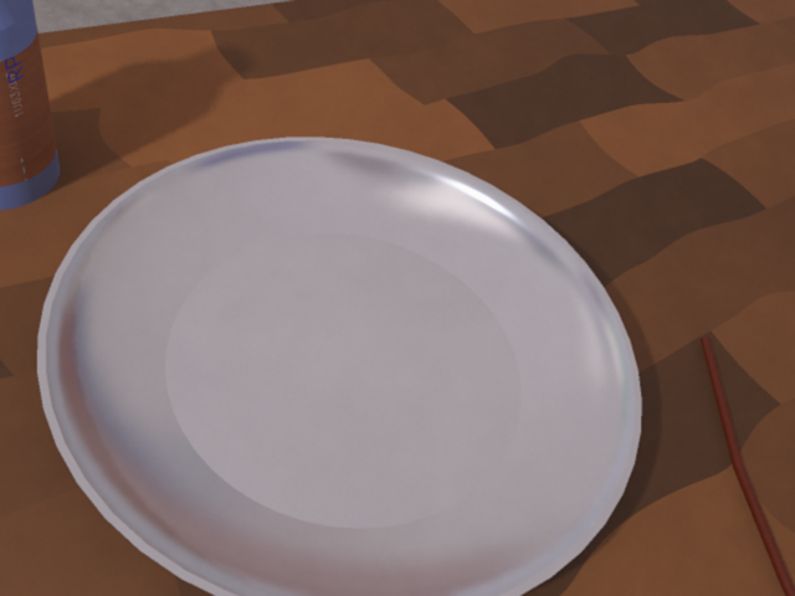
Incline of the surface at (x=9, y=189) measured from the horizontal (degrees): 89°
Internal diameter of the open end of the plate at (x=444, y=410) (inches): 10.0 inches
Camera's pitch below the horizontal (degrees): 47°
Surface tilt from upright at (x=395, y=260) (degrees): 90°
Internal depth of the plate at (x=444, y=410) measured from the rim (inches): 1.0 inches
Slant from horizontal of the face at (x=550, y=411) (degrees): 22°
